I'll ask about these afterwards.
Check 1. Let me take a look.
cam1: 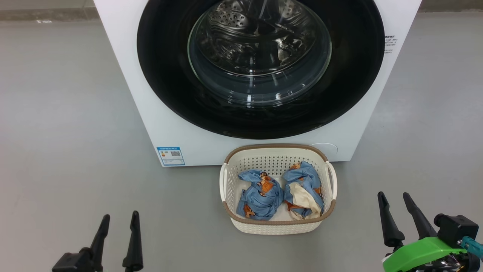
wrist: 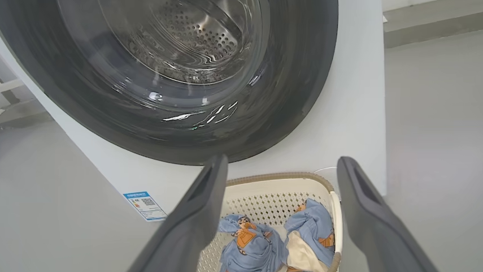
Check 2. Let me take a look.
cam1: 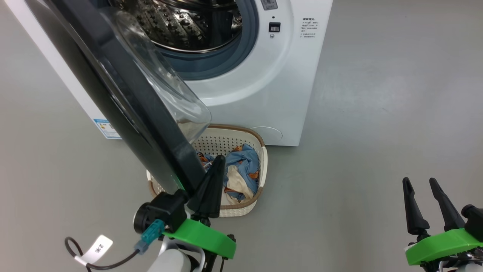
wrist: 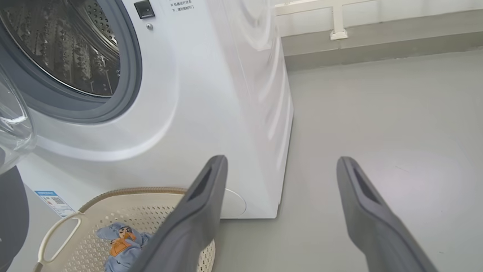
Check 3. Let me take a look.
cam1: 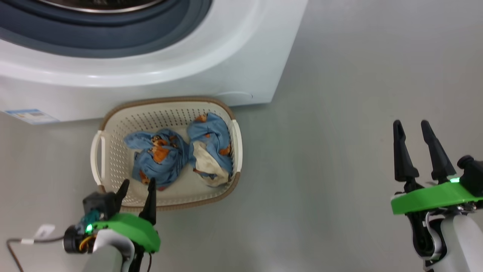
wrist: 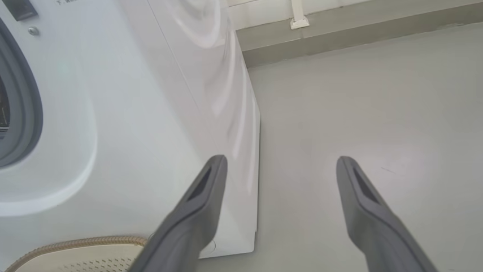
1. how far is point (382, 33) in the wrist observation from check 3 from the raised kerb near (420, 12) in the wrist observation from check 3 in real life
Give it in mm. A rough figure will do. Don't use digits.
One hundred forty-five millimetres.
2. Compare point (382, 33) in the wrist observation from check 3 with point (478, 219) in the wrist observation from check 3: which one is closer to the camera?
Point (478, 219) in the wrist observation from check 3.
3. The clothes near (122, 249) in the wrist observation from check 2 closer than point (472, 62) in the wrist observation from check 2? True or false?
True.
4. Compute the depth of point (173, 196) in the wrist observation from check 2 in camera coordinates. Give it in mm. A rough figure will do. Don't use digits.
Five hundred eighty-five millimetres.
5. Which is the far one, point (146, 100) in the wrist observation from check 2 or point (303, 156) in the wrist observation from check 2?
Point (303, 156) in the wrist observation from check 2.
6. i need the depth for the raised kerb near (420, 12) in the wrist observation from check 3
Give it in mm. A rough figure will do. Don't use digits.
Nine hundred twenty-six millimetres.
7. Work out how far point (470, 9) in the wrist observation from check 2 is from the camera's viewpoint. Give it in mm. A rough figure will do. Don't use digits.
One thousand ninety-eight millimetres.
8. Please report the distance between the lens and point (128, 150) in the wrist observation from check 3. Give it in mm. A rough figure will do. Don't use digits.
Three hundred thirty-seven millimetres.
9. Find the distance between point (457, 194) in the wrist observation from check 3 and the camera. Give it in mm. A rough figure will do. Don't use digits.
Four hundred sixty-eight millimetres.
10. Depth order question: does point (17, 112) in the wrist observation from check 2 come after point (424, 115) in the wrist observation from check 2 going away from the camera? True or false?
False.
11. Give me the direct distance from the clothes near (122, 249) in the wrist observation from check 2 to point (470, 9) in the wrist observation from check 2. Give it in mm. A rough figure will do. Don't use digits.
One thousand five hundred forty-eight millimetres.
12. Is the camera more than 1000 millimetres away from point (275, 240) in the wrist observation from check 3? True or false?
False.
